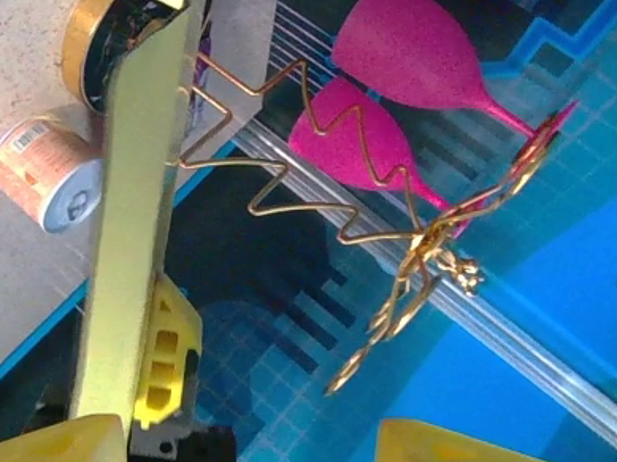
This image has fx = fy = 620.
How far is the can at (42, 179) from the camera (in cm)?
46.3
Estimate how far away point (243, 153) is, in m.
0.96
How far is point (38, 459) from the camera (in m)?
0.07
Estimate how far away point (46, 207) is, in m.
0.46
